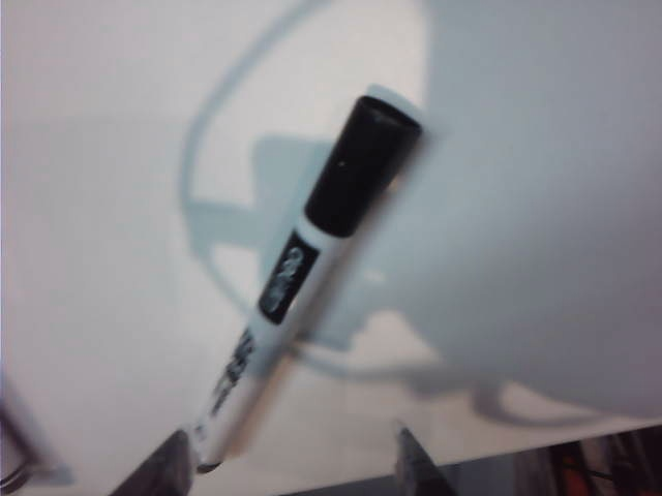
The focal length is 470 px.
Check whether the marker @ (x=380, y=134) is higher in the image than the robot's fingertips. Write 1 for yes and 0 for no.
1
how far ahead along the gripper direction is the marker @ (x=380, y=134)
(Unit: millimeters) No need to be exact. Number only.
37
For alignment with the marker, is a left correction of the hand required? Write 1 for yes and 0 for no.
0
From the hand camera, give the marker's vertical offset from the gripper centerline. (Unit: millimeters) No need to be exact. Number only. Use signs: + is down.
-49
